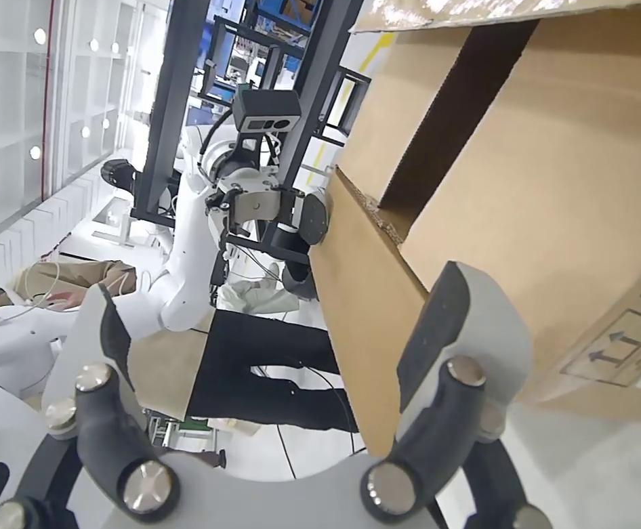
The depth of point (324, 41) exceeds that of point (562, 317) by 68.5 cm.
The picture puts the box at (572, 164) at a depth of 13.0 cm.
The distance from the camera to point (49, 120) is 374.4 cm.
